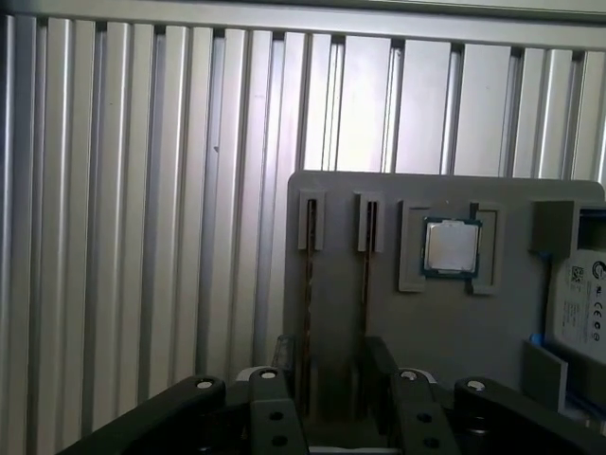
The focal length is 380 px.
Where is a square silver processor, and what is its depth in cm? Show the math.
Position in the image: (451, 239)
Edge pixels: (425, 244), (477, 248)
Apparent span = √((477 − 425)² + (248 − 244)²) = 52 px
Physical span ≈ 3.2 cm
Distance = focal length × physical span / apparent span = 380 × 3.2 / 52 = 23.4 cm
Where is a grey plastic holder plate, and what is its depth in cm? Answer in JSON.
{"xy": [453, 329], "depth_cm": 24.6}
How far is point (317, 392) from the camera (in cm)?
24.9
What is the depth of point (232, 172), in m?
0.251
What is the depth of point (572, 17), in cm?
24.1
